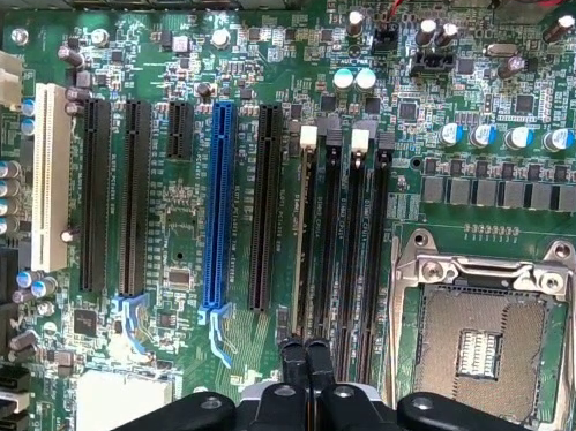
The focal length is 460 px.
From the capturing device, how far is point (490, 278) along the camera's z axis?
0.193 m

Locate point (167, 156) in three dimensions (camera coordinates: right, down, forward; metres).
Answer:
(-0.053, -0.026, 0.199)

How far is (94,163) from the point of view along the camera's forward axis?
205 millimetres

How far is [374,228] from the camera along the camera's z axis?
0.642 feet

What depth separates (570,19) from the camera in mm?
175

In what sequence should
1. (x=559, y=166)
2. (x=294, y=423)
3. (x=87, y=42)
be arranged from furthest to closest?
(x=87, y=42), (x=559, y=166), (x=294, y=423)

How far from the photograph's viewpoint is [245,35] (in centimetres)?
20.1

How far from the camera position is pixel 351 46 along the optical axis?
19.6cm

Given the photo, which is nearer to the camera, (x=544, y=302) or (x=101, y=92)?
(x=544, y=302)

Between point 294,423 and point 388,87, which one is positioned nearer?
point 294,423

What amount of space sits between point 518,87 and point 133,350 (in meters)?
0.208

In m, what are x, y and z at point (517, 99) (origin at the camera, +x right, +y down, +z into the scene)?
(0.093, -0.047, 0.189)

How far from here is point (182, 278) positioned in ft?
0.691

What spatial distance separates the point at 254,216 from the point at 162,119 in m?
0.063

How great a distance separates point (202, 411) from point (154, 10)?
18.0cm

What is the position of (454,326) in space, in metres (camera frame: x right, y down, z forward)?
(0.071, 0.047, 0.195)

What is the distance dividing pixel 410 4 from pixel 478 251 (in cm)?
10.8

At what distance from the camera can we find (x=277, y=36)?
20.0cm

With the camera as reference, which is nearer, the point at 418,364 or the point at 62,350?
the point at 418,364

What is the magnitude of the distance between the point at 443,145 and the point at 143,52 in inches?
5.51

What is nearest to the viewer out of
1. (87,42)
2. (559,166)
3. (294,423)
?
(294,423)

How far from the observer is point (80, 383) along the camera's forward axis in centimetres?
21.1
